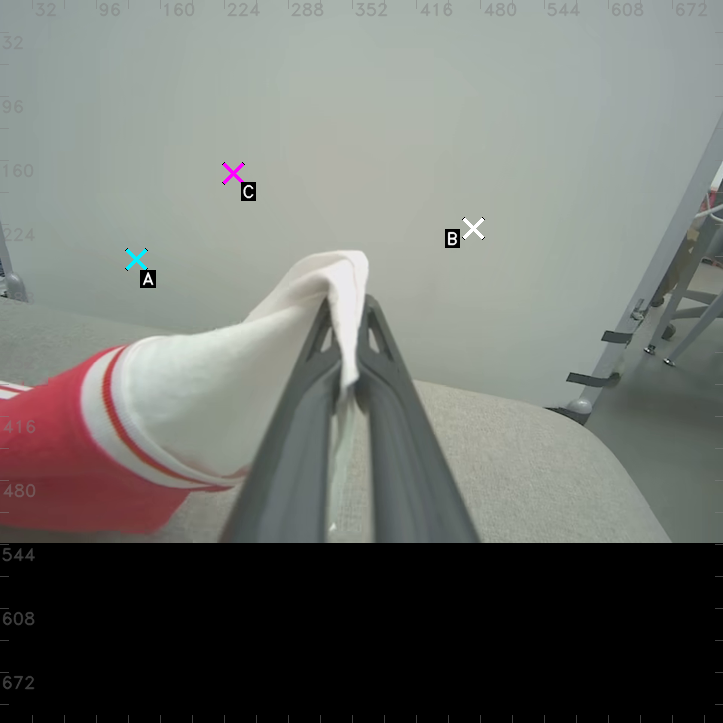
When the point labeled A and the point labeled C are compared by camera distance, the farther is the point labeled A.
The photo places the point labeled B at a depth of 58 cm.
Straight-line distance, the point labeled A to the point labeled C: 28 cm.
